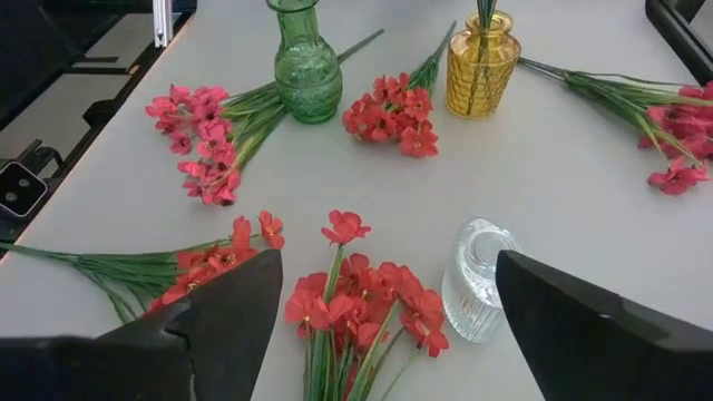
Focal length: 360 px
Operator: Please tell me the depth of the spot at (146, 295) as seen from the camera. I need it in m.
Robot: approx. 0.292 meters
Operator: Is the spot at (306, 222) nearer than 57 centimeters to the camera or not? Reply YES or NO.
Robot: YES
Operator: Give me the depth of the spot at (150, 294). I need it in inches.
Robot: approx. 11.4 inches
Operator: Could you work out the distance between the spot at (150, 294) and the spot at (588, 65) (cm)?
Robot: approx. 55.5 centimeters
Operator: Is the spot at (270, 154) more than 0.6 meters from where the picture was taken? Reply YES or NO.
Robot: NO
